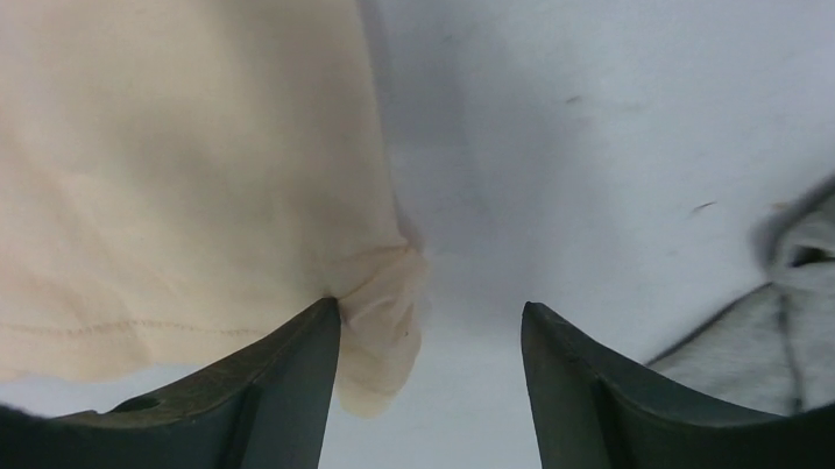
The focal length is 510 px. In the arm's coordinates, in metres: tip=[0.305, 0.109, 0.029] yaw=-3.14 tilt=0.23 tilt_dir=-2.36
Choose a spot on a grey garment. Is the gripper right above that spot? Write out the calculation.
Grey garment: at (825, 332)
Where the gripper would land: (421, 272)
Offset right in the image ≈ 0.153 m
Offset up in the image ≈ -0.038 m
Image right, in the arm's axes = (cos(yaw), sin(yaw)) = (cos(-3.14), sin(-3.14)) = (-1.000, -0.002)
Image up, in the arm's axes = (-sin(yaw), cos(yaw)) = (0.002, -1.000)
Move = offset right · image right + offset up · image up = 0.153 · (-1.000, -0.002) + (-0.038) · (0.002, -1.000) = (-0.153, 0.038) m
Goal = tip + move = (0.305, 0.109) + (-0.153, 0.038) = (0.152, 0.147) m
Length of the move = √((-0.153)² + 0.038²) = 0.158 m
Lined up (within 0.02 m)? 0.158 ≥ 0.02, so no
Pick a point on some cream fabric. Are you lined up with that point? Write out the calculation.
Cream fabric: at (172, 206)
Where the gripper would land: (421, 272)
Offset right in the image ≈ -0.065 m
Offset up in the image ≈ 0.031 m
Image right, in the arm's axes = (cos(yaw), sin(yaw)) = (cos(-3.14), sin(-3.14)) = (-1.000, -0.002)
Image up, in the arm's axes = (-sin(yaw), cos(yaw)) = (0.002, -1.000)
Move = offset right · image right + offset up · image up = -0.065 · (-1.000, -0.002) + 0.031 · (0.002, -1.000) = (0.065, -0.031) m
Goal = tip + move = (0.305, 0.109) + (0.065, -0.031) = (0.370, 0.078) m
Length of the move = √(0.065² + (-0.031)²) = 0.072 m
Lined up (within 0.02 m)? 0.072 ≥ 0.02, so no
